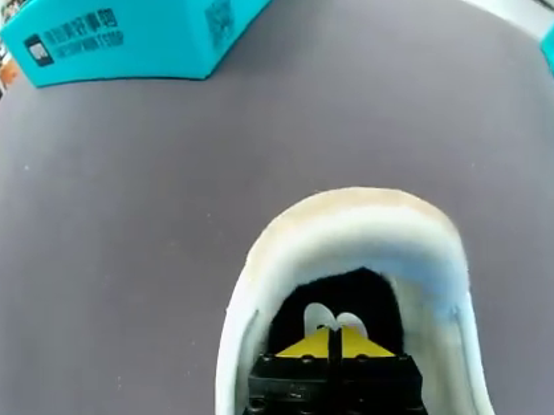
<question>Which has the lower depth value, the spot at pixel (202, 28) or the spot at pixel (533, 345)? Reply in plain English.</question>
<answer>The spot at pixel (202, 28) and the spot at pixel (533, 345) differ in depth, and the closer of them is the spot at pixel (533, 345).</answer>
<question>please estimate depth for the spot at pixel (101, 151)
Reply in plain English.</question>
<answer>The distance from the camera to the spot at pixel (101, 151) is 21.1 centimeters.</answer>
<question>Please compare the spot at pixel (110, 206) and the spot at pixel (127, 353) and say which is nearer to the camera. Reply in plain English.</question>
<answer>Between the spot at pixel (127, 353) and the spot at pixel (110, 206), the nearer to the camera turns out to be the spot at pixel (127, 353).</answer>
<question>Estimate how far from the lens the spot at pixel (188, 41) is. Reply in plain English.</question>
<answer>The estimated depth of the spot at pixel (188, 41) from the camera is 18.8 centimeters.</answer>
